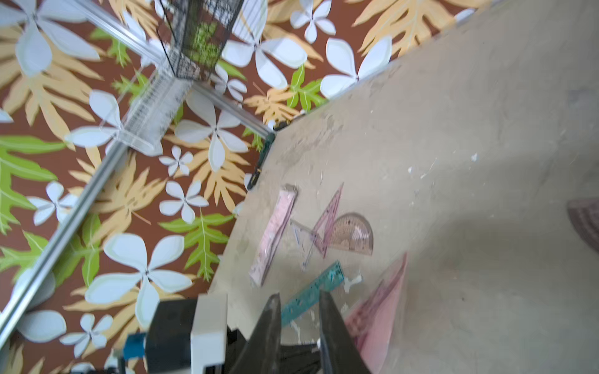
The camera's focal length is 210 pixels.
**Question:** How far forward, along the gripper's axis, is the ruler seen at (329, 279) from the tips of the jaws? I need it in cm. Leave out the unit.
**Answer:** 17

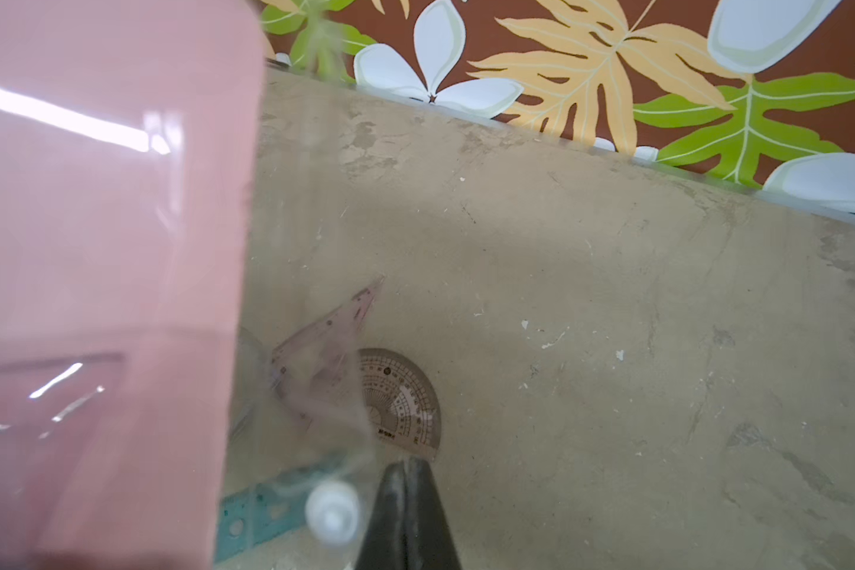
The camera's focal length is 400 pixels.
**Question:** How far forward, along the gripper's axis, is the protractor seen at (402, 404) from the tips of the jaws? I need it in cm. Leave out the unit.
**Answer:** 14

